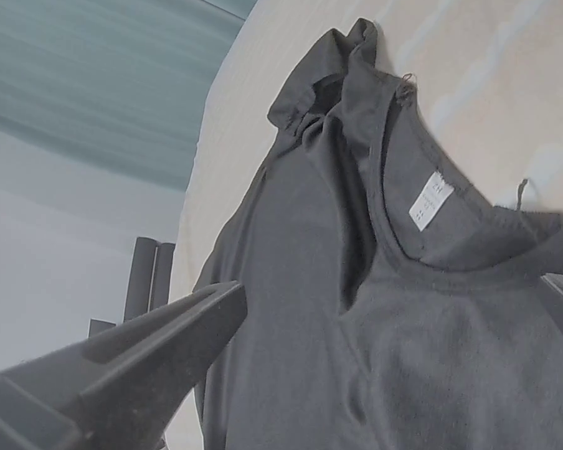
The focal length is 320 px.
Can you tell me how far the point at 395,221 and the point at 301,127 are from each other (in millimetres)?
161

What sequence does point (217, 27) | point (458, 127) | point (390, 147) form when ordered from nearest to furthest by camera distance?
point (458, 127)
point (390, 147)
point (217, 27)

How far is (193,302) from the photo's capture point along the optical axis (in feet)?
0.304

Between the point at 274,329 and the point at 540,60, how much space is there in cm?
32.1

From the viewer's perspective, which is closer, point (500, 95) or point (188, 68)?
point (500, 95)

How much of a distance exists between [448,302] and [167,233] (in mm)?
2619

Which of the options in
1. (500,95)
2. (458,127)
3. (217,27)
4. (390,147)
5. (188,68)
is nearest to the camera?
(500,95)

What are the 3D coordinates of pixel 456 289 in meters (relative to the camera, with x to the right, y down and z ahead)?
(0.084, 0.037, 0.150)

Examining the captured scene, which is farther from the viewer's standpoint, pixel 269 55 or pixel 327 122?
pixel 269 55

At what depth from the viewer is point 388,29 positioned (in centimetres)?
23.7

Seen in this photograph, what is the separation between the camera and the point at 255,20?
0.947 metres

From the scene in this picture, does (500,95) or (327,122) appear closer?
(500,95)

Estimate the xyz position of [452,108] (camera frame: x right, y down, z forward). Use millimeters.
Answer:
(101, -67, 166)

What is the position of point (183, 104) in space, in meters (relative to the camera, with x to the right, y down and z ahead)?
(-0.634, -0.701, 1.940)

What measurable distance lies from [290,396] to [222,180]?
468 millimetres

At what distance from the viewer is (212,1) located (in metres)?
1.362

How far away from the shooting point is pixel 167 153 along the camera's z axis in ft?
7.691

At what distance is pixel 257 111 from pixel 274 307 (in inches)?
13.82

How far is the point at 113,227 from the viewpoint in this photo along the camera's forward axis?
241.1 centimetres

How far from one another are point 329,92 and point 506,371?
23.3 centimetres

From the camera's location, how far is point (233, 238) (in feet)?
1.626

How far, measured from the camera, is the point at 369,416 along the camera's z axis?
19.7 centimetres

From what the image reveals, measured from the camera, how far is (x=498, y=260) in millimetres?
130
